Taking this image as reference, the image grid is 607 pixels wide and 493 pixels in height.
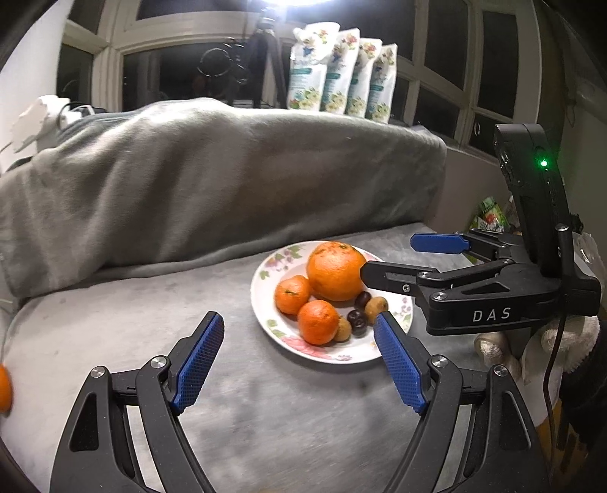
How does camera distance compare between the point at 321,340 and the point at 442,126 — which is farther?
the point at 442,126

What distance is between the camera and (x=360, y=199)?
14.63 inches

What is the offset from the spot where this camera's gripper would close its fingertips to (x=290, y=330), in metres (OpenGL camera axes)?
(-0.008, -0.043, -0.088)

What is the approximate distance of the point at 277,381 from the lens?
188 mm

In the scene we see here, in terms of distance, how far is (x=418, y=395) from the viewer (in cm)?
6.1

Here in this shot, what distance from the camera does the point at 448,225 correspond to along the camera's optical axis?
0.58 metres

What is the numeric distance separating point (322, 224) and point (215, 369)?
0.874 feet

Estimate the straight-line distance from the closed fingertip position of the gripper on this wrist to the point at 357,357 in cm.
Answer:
9.6

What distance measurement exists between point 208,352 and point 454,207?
678mm

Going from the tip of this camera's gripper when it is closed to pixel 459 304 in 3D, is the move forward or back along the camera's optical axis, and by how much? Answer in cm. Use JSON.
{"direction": "back", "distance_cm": 4.9}

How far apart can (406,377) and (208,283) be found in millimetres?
255

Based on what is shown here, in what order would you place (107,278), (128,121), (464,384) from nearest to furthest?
1. (464,384)
2. (128,121)
3. (107,278)

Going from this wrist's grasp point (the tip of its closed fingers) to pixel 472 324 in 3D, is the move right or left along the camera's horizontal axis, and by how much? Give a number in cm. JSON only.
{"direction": "right", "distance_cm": 8.0}

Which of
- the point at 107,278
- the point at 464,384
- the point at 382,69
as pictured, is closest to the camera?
the point at 464,384

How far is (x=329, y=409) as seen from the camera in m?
0.17

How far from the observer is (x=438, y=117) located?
4.192 ft

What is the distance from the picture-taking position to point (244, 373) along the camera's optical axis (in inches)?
7.52

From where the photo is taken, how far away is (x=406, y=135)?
33.6cm

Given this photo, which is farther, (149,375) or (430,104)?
(430,104)

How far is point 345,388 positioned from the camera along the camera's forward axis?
0.607ft

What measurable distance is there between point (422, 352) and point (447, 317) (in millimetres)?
21

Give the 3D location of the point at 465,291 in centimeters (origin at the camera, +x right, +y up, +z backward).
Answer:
(7.7, -1.8, -8.6)

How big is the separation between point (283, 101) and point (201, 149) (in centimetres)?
17.0

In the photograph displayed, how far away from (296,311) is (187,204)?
0.598ft

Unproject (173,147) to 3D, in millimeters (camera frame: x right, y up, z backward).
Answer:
(-139, 116, -213)

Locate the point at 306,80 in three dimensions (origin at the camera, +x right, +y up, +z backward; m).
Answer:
(0.016, 0.348, -0.380)

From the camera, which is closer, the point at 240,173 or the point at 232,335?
the point at 232,335
